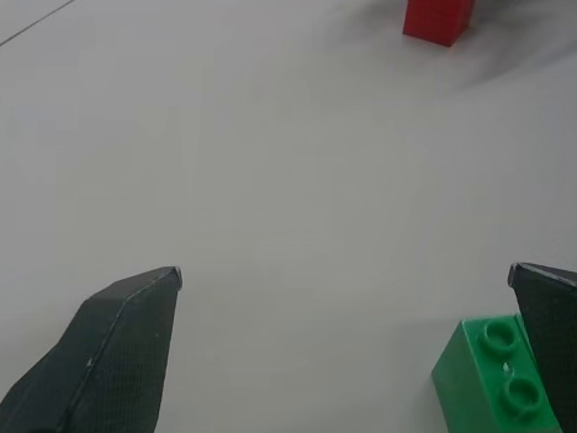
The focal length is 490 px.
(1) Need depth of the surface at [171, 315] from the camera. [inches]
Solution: 3.8 in
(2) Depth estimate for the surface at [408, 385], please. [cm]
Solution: 15.2 cm
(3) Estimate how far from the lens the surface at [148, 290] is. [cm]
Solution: 8.2 cm
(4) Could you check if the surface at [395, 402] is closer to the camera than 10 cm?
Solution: no
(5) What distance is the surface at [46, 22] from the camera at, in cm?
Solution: 32.7 cm
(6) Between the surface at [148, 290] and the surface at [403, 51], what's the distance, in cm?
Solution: 23.7 cm
